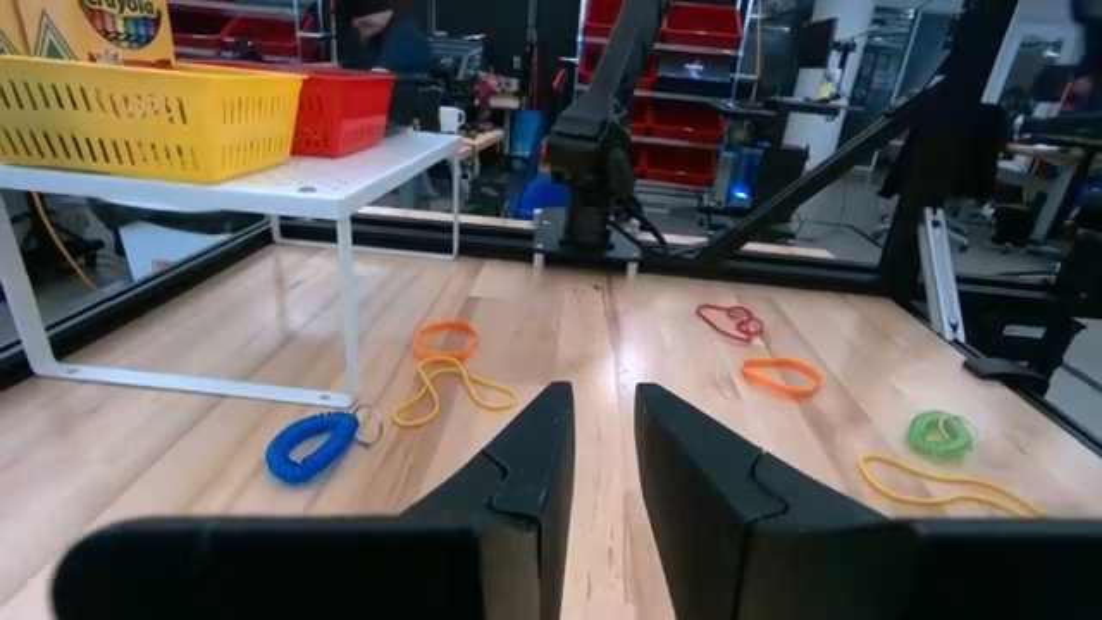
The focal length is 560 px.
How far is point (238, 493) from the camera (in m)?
0.283
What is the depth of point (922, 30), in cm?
390.4
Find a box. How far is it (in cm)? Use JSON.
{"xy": [93, 31], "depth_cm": 28.7}
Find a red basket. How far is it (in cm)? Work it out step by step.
Location: (682, 121)
Opposite edges: (652, 117), (722, 126)
Size in the image = sqrt((722 - 652)^2 + (126 - 117)^2) = 71 px
Actual size: about 46.5 cm
Depth = focal length * actual size / size in the image = 560 * 46.5 / 71 = 366.8 cm
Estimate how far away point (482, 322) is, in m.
0.494
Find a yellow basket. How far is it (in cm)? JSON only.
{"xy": [193, 123], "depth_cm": 28.2}
